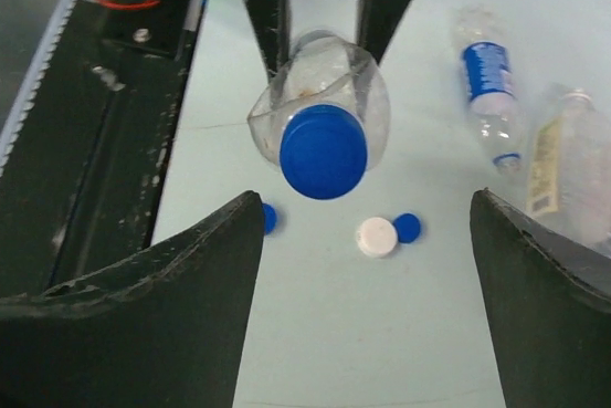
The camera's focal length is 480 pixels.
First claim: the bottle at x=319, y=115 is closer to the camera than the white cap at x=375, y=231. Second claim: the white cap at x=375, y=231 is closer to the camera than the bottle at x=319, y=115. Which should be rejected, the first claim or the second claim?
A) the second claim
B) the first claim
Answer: A)
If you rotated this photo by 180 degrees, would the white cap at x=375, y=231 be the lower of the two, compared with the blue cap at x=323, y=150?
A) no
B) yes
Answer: A)
